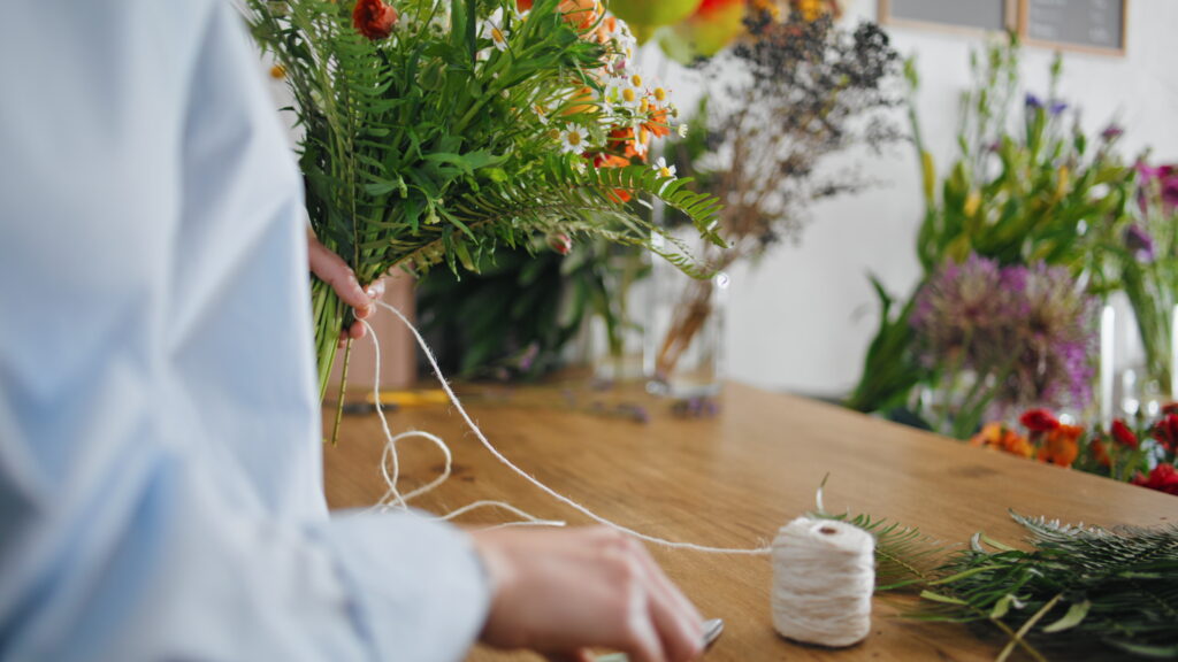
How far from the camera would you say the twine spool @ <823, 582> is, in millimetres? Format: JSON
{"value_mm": 719}

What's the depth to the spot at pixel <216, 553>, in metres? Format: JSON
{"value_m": 0.584}

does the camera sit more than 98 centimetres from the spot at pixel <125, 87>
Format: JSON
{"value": false}

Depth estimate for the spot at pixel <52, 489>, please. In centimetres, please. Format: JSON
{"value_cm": 57.4}

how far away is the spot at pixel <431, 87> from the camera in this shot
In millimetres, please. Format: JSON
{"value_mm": 846}

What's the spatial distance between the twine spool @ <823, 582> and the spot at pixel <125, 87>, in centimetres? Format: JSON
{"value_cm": 53.1}

